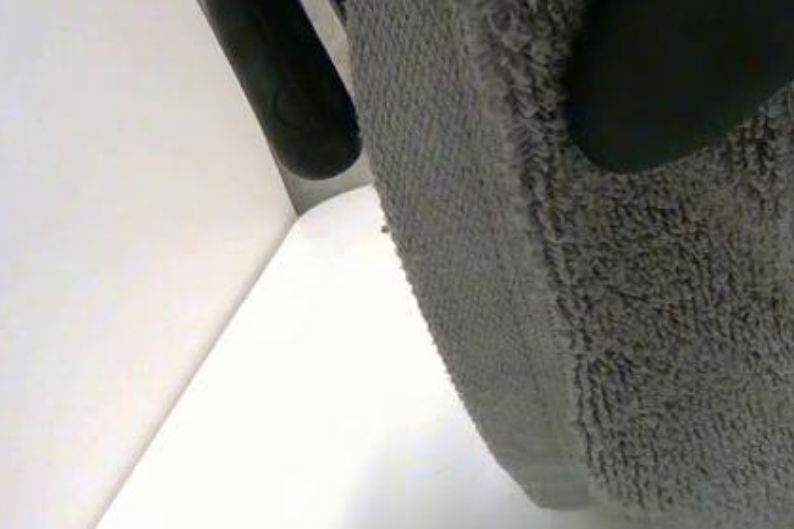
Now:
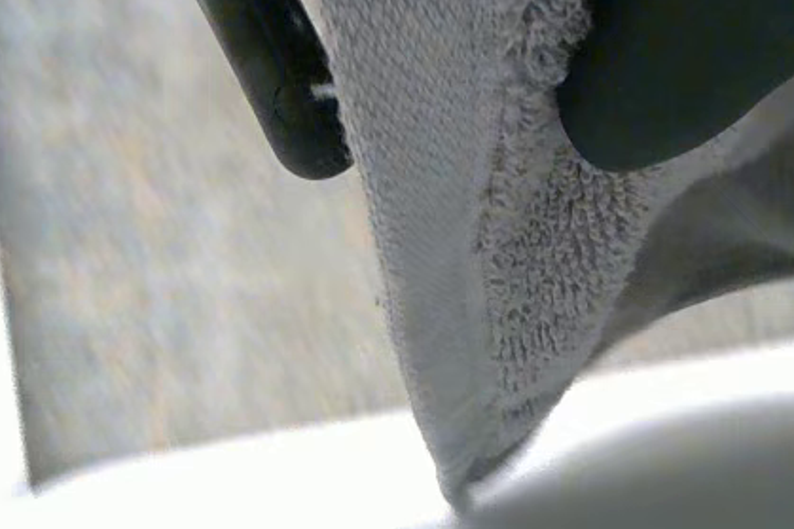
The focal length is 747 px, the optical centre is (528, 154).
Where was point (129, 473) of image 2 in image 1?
[366, 194]
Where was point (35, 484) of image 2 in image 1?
[297, 211]
